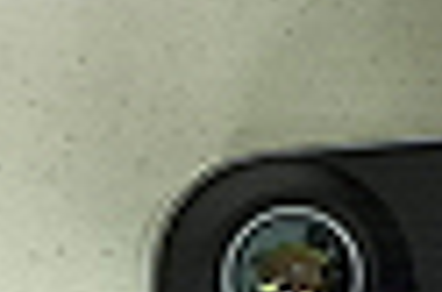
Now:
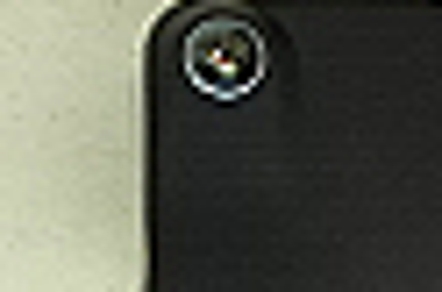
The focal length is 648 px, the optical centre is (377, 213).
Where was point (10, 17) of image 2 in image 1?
out of view
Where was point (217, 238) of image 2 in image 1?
out of view
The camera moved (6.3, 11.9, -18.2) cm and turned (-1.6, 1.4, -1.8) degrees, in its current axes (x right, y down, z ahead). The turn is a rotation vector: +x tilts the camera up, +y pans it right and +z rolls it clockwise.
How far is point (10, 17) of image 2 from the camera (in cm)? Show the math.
Same point in image 1: out of view, so can't triangulate
Depth by eye: about 68.7 cm
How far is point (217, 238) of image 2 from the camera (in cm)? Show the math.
Same point in image 1: out of view, so can't triangulate
Depth by eye: about 41.5 cm
